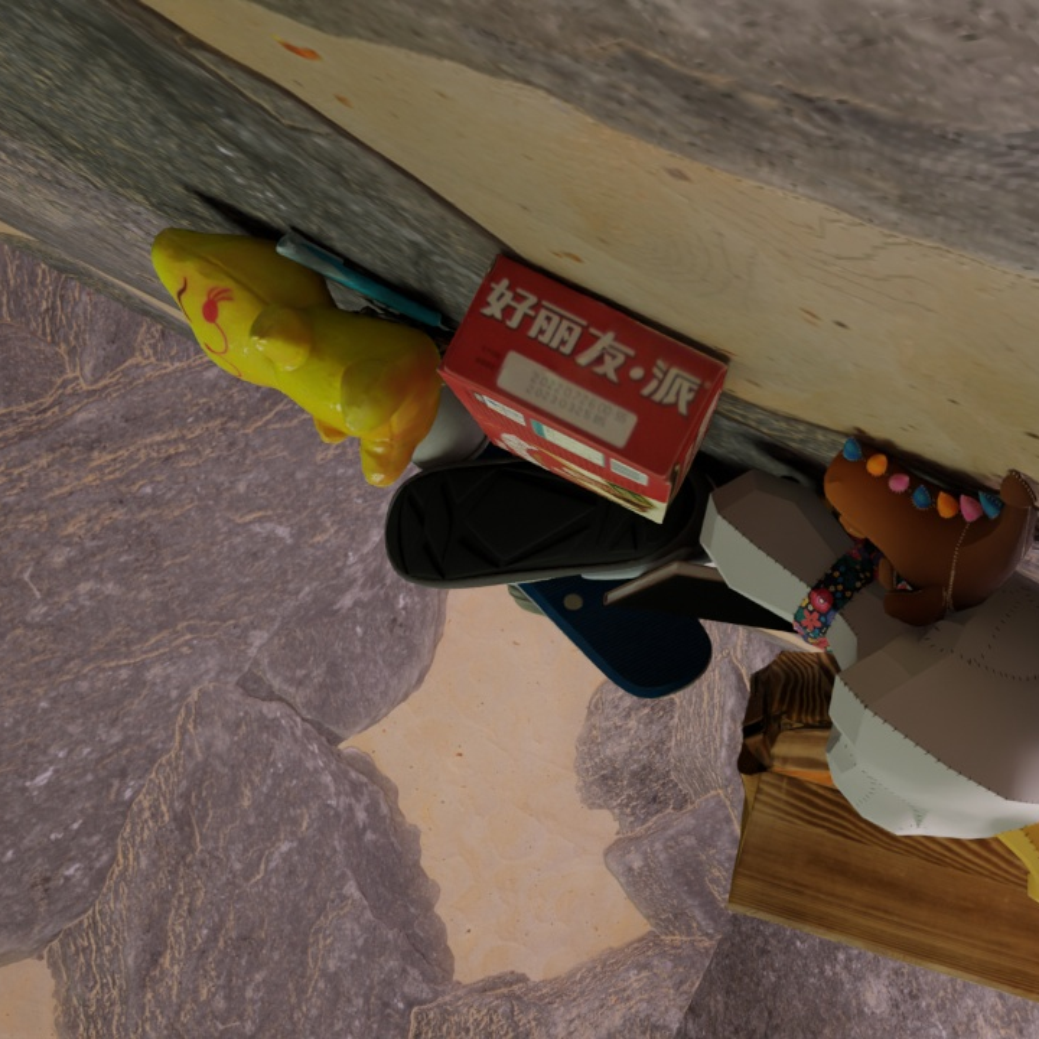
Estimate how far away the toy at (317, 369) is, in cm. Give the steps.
Opposite edges: (162, 230), (427, 436)
Physical size across the line of sight ≈ 20.8 cm
Size in the image = √((427 - 162)² + (436 - 230)²) = 336 px
Focal length ≈ 1320 px
Distance = focal length × physical size / size in the image = 1320 × 20.8 / 336 = 81.7 cm
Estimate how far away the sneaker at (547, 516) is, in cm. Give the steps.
Opposite edges: (383, 530), (705, 509)
Physical size across the line of sight ≈ 23.2 cm
Size in the image = √((705 - 383)² + (530 - 509)²) = 323 px
Distance = focal length × physical size / size in the image = 1320 × 23.2 / 323 = 94.8 cm
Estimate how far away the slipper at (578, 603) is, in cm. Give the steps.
Opposite edges: (514, 600), (711, 485)
Physical size across the line of sight ≈ 17.6 cm
Size in the image = √((711 - 514)² + (600 - 485)²) = 228 px
Distance = focal length × physical size / size in the image = 1320 × 17.6 / 228 = 101.9 cm
